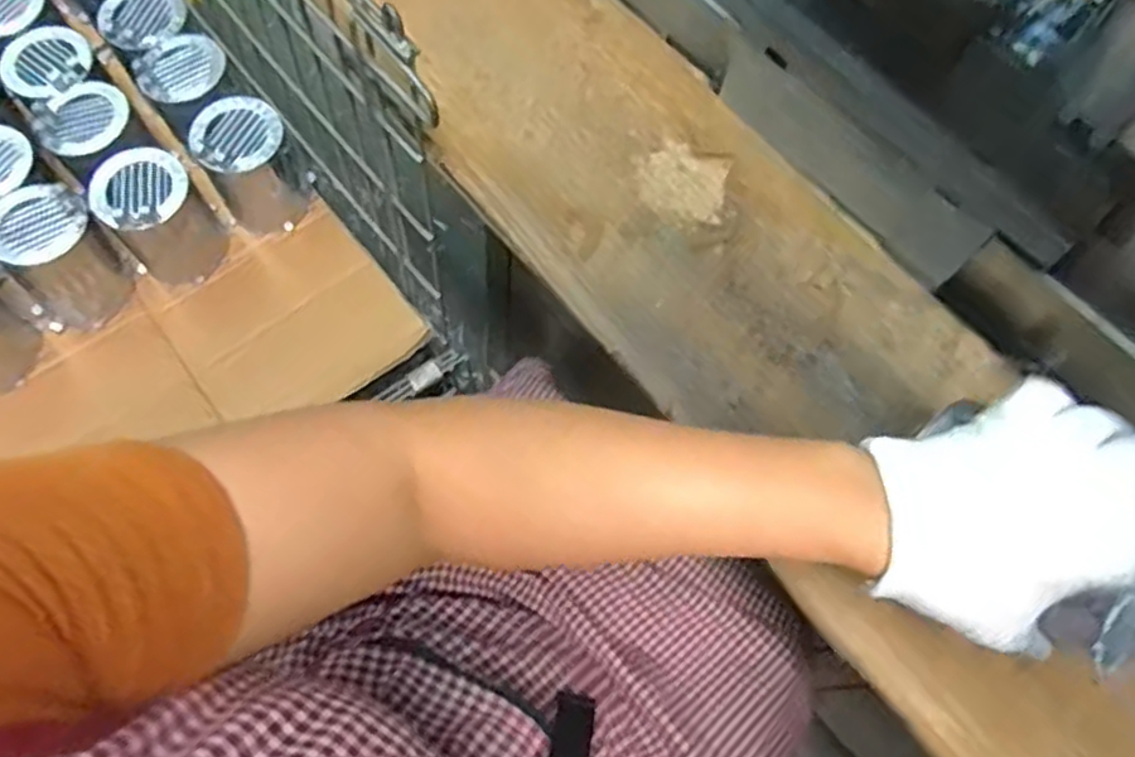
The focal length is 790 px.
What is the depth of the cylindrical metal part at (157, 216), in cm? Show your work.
Edges: (106, 157), (216, 269)
Physical span: about 15.8 cm
Apparent span = sqrt((216 - 106)^2 + (269 - 157)^2) = 157 px
Distance from the camera = focal length * physical span / apparent span = 790 * 15.8 / 157 = 79.5 cm
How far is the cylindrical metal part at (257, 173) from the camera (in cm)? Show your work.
Edges: (209, 102), (293, 227)
Physical span: about 15.6 cm
Apparent span = sqrt((293 - 209)^2 + (227 - 102)^2) = 151 px
Distance from the camera = focal length * physical span / apparent span = 790 * 15.6 / 151 = 81.6 cm
